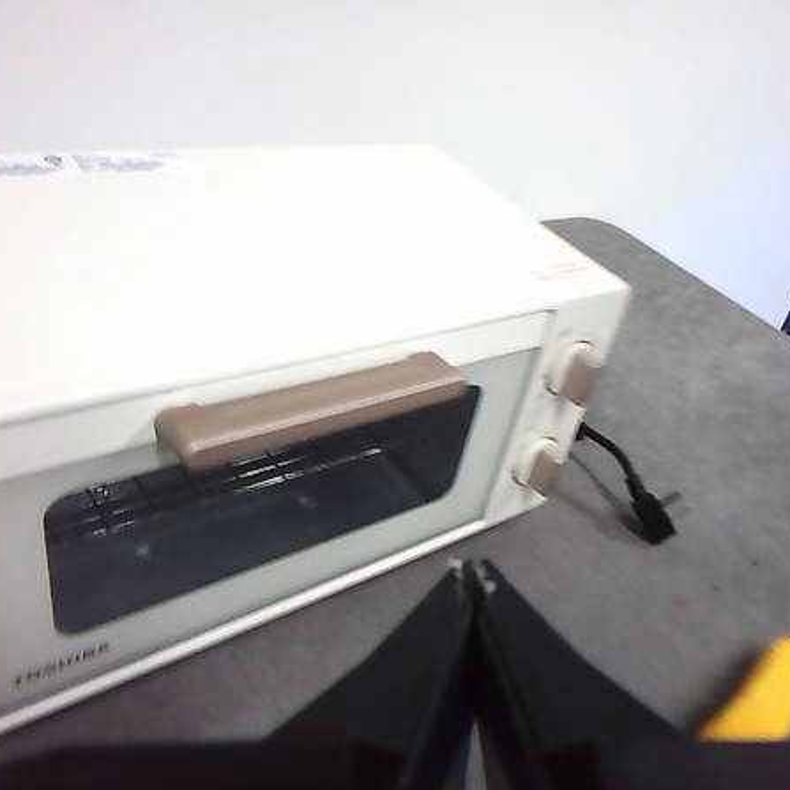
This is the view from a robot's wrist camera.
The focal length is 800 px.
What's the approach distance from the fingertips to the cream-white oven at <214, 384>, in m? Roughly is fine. 0.20 m.
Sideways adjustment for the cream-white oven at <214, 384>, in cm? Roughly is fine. Left: 10 cm.
